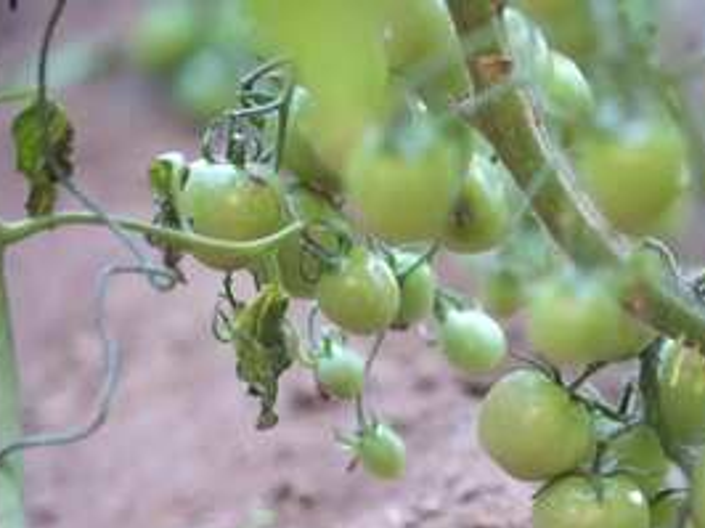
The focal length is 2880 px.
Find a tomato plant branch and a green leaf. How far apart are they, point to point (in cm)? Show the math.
Tomato plant branch: at (141, 229), depth: about 91.3 cm
Green leaf: at (263, 348), depth: about 95.0 cm
Gap across the image: about 5.0 cm
Depth gap = 95.0 - 91.3 = 3.7 cm
Total distance = sqrt(gap across the image^2 + depth gap^2) = sqrt(5.0^2 + 3.7^2) = 6.2 cm
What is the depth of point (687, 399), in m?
0.950
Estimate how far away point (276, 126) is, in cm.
94.1
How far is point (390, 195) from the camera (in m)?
0.802
